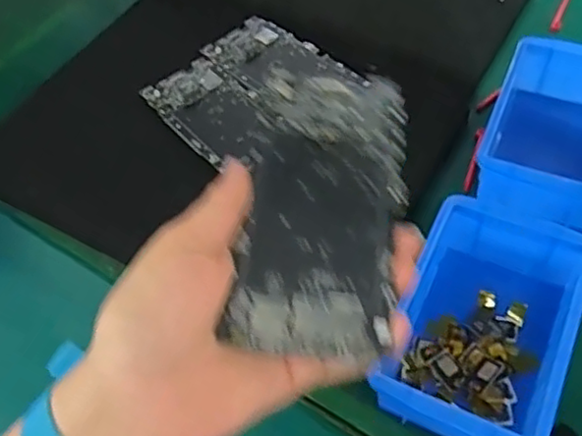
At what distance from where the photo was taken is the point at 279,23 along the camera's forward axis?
61.9cm

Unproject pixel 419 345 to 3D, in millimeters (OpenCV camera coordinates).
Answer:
(82, 81, 420)

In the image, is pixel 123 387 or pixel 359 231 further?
pixel 359 231

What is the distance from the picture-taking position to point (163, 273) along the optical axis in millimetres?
259

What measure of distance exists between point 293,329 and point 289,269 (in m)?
0.028

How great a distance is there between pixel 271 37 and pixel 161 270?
39.5 cm

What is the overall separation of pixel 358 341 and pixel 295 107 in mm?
130

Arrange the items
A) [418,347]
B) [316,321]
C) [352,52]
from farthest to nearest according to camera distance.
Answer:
[352,52] → [418,347] → [316,321]

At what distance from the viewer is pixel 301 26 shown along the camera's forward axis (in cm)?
61.8

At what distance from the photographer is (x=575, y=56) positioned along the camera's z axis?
1.682 feet

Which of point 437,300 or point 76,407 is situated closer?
point 76,407

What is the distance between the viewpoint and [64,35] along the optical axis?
2.216ft

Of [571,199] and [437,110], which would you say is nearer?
[571,199]

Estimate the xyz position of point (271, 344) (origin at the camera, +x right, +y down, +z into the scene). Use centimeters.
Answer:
(-0.8, 5.2, 26.8)

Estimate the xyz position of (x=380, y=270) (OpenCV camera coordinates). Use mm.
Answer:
(40, 23, 287)

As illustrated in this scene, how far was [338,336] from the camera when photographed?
0.269m

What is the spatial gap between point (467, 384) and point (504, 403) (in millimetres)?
24

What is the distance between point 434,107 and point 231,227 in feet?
1.011

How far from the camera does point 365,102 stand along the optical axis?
34.1cm

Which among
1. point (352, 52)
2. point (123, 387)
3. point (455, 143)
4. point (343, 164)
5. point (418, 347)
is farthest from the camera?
point (352, 52)

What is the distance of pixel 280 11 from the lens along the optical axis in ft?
2.087

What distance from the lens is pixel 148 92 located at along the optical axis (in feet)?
1.851

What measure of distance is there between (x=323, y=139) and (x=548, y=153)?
27.0 centimetres
